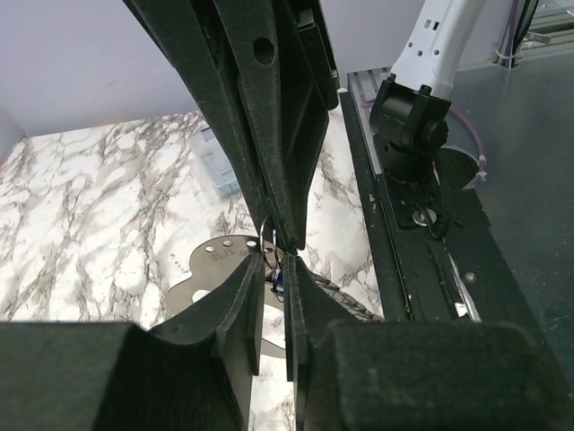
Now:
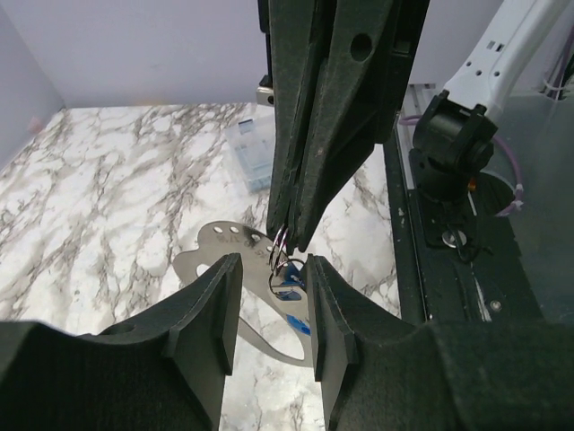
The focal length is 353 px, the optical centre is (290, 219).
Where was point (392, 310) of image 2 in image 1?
[371, 296]
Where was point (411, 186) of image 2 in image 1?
[378, 171]
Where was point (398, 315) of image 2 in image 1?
[377, 300]
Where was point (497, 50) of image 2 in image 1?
[434, 28]
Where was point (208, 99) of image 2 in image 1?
[170, 110]
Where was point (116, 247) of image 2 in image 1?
[92, 271]
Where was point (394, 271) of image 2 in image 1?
[370, 257]
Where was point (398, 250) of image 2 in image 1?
[372, 236]
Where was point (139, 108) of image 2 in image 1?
[101, 128]
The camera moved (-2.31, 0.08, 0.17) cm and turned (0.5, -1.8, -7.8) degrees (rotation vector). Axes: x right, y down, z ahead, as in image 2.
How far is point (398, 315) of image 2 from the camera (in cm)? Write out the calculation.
In image 1: (377, 300)
Lens distortion: small
Without the rotation = (377, 300) rotated by (-0.5, 1.8, 7.8) degrees = (377, 316)
Shift in x = 377 − 398 = -21 px
Pixels from centre = 377 − 290 = 87 px
Depth = (focal length × move right − pixels from centre × move ahead) ÷ shift = (353 × (-2.31) − 87 × 0.17) ÷ (-21) = (-815.43 − 14.79) ÷ (-21) = -830.22 ÷ (-21) = 39.5 cm
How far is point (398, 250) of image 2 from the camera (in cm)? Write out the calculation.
In image 1: (372, 236)
Lens distortion: small
Without the rotation = (372, 236) rotated by (-0.5, 1.8, 7.8) degrees = (380, 251)
Shift in x = 380 − 398 = -18 px
Pixels from centre = 380 − 290 = 90 px
Depth = (focal length × move right − pixels from centre × move ahead) ÷ shift = (353 × (-2.31) − 90 × 0.17) ÷ (-18) = (-815.43 − 15.3) ÷ (-18) = -830.73 ÷ (-18) = 46.2 cm
